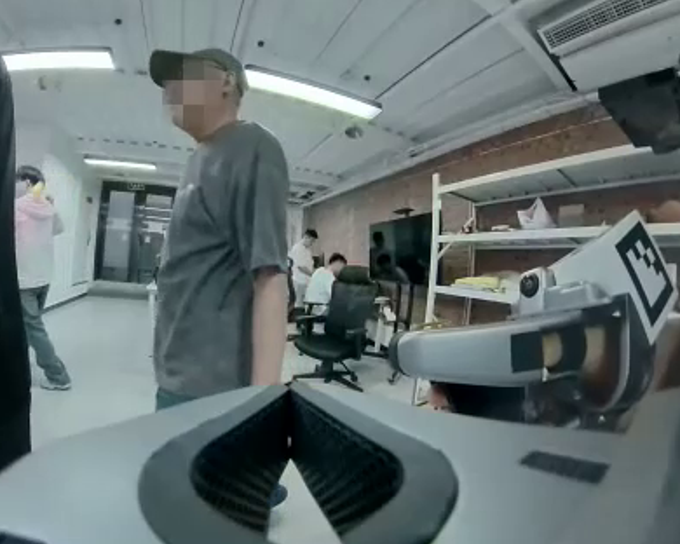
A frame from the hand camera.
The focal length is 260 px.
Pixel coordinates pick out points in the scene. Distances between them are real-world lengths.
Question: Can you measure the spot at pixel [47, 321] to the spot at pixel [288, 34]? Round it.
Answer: They're about 4.4m apart.

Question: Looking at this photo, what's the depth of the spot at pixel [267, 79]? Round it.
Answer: 1.6m.

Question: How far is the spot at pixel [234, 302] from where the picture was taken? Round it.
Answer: Close to 0.5m.

